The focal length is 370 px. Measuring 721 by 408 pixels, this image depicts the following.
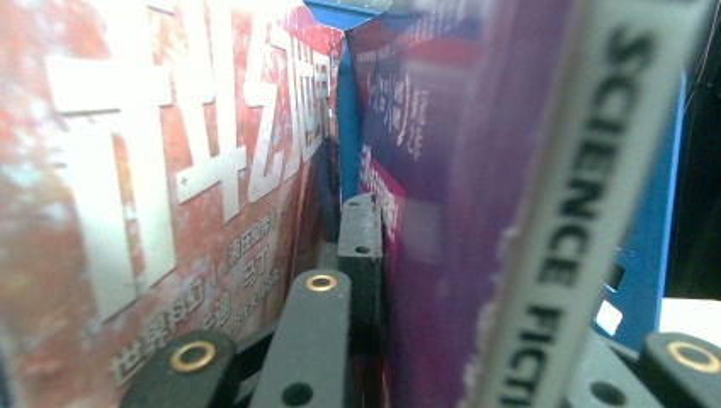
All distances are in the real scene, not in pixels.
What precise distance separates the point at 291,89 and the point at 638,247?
15.6cm

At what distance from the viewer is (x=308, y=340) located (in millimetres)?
61

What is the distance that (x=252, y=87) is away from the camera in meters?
0.087

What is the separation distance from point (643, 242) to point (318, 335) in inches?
6.14

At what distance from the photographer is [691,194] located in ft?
4.270

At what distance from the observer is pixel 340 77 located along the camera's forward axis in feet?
0.662

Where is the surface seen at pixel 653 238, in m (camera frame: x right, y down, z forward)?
(0.120, 0.014, 0.150)

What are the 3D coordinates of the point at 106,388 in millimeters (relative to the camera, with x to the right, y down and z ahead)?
(-32, 23, 46)

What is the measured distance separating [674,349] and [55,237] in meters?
0.090

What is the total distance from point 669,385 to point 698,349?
1.0cm

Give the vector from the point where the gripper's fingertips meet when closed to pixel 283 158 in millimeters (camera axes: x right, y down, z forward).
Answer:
(-34, -21, 2)

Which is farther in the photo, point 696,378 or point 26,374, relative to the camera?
point 696,378

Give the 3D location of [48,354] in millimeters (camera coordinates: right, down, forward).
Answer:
(-32, 15, 37)

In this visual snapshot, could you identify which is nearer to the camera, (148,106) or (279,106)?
(148,106)

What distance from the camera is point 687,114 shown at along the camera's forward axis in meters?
1.209

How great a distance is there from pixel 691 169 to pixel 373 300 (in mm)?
1649

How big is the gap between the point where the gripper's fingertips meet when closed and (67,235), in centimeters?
8.5

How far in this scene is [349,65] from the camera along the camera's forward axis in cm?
20.0

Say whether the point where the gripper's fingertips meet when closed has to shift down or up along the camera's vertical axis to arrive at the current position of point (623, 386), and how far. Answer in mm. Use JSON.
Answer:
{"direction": "down", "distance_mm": 20}

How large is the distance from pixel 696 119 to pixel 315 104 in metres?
1.564

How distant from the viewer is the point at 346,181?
21.8 centimetres

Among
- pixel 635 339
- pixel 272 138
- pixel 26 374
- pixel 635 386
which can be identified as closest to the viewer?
pixel 26 374

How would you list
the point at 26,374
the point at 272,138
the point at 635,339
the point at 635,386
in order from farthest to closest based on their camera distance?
the point at 635,339 → the point at 272,138 → the point at 635,386 → the point at 26,374

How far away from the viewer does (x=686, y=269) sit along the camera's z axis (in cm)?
137.8

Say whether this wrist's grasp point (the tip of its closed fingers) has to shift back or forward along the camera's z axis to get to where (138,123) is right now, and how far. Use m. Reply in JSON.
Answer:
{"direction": "back", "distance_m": 0.065}

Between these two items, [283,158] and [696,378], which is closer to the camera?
[696,378]

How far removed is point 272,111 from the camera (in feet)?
0.338
